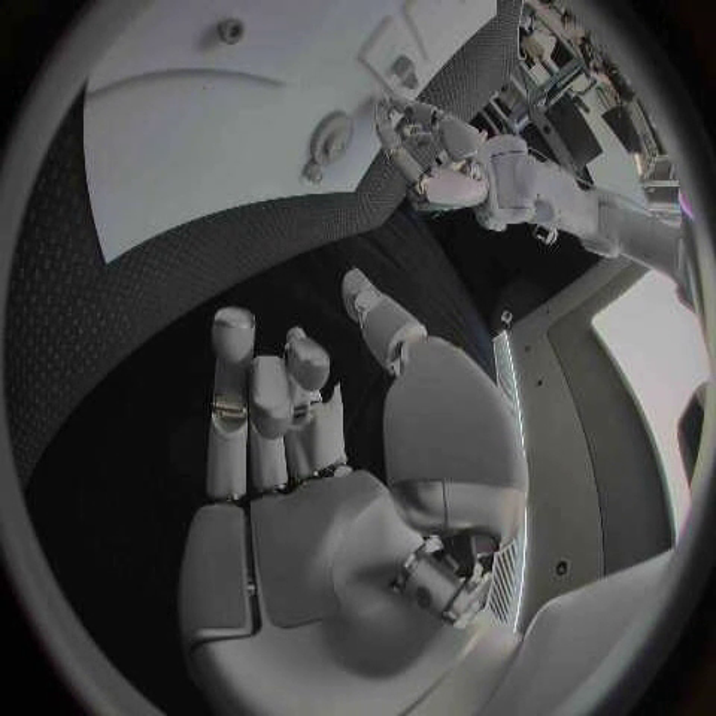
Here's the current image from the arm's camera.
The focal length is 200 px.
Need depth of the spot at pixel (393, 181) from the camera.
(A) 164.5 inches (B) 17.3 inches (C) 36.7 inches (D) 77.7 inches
B
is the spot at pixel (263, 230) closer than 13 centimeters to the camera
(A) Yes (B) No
B
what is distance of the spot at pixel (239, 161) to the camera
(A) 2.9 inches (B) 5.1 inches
B
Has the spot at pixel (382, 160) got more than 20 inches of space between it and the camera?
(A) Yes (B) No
B
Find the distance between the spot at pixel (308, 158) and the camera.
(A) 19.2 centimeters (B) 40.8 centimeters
A
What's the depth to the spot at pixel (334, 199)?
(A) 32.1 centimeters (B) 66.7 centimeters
A
